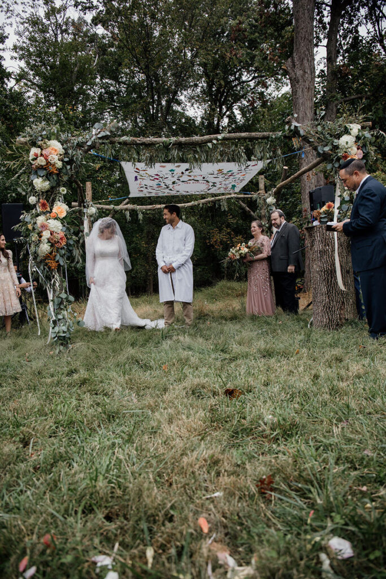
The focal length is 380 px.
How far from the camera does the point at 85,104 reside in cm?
1856

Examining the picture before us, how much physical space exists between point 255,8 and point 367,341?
13427mm

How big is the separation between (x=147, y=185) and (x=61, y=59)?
47.3ft

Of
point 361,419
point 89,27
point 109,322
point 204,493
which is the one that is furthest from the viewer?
point 89,27

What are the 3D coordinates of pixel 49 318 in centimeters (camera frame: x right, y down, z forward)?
(-194, 39, 510)

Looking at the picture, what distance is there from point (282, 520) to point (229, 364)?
83.7 inches

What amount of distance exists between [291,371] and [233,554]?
2.09 metres

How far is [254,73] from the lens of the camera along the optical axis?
1655 cm

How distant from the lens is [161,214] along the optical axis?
15.4m

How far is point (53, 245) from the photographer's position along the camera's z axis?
491 centimetres

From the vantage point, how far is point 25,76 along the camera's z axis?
17062mm

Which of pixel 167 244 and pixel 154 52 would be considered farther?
pixel 154 52

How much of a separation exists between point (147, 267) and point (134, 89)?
25.7 ft

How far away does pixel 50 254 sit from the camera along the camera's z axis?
4945mm

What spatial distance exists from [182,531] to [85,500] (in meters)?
0.46

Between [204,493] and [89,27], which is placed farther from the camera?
[89,27]

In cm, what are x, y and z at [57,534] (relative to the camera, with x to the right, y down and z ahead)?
(-53, 95, 146)

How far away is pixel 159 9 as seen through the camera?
14305mm

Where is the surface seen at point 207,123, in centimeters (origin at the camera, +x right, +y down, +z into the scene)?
(65, -762, 1733)

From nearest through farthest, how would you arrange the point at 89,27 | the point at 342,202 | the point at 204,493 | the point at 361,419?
1. the point at 204,493
2. the point at 361,419
3. the point at 342,202
4. the point at 89,27

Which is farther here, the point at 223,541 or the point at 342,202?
the point at 342,202

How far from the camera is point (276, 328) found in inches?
208

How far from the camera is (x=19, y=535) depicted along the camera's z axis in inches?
56.4
